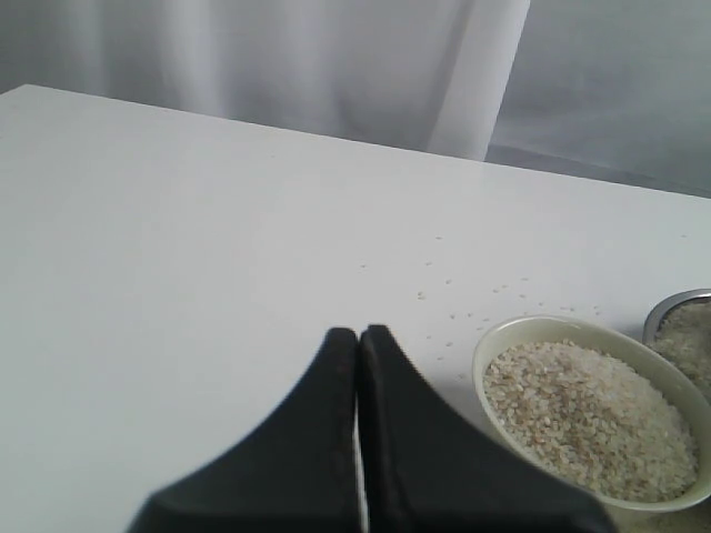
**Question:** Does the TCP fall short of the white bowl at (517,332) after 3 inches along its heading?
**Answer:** yes

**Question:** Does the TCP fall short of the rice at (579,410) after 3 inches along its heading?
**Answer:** yes

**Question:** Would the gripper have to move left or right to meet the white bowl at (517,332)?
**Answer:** right

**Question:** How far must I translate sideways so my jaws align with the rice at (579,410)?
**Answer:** 12.1 centimetres right

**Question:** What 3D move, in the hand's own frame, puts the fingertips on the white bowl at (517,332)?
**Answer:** 9.9 centimetres right, 9.9 centimetres down, 19.5 centimetres forward

